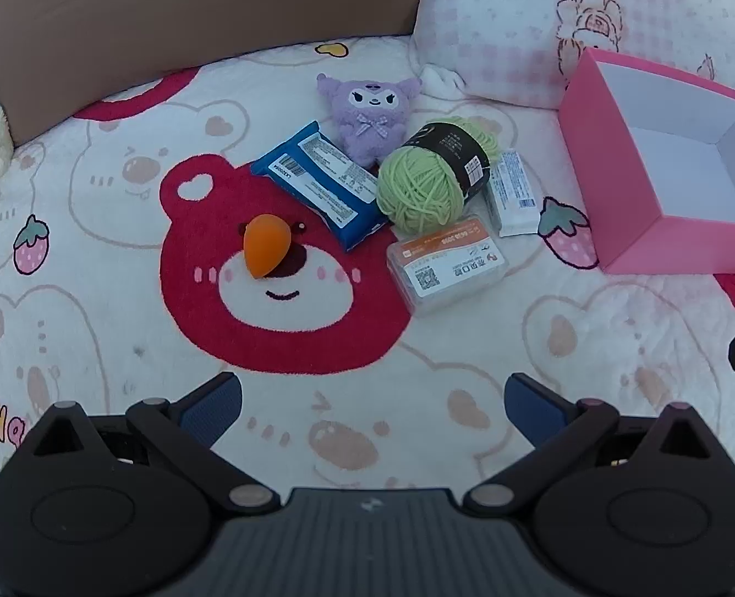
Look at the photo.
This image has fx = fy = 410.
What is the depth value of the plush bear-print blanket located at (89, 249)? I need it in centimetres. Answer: About 35.3 cm.
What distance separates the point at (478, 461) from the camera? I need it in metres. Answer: 0.286 m, roughly.
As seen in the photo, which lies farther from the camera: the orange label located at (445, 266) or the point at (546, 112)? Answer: The point at (546, 112).
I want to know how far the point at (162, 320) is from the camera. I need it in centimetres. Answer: Roughly 33.0 cm from the viewpoint.
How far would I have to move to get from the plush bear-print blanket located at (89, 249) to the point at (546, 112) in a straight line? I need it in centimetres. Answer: 52.3 cm or so.
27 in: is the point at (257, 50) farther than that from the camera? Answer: Nope.
